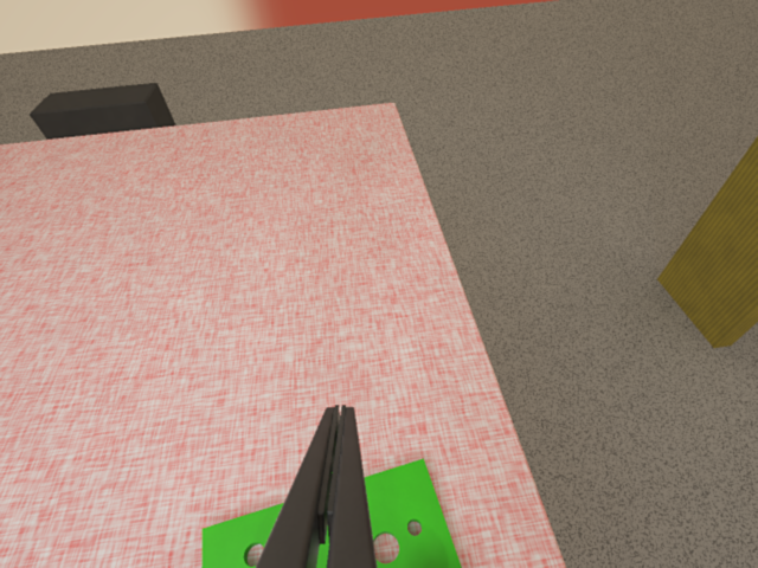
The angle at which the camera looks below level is 48 deg.
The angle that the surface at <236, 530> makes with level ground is 0 deg.
